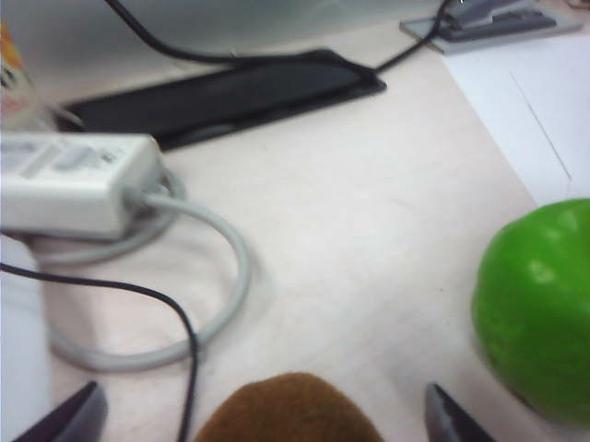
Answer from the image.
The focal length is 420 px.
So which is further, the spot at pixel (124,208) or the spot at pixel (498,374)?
The spot at pixel (124,208).
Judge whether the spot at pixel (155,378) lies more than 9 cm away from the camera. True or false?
True.
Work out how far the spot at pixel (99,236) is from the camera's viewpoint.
Approx. 21.8 cm.
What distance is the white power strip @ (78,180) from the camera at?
Approx. 20.6 cm.
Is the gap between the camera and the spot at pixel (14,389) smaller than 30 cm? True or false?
True.
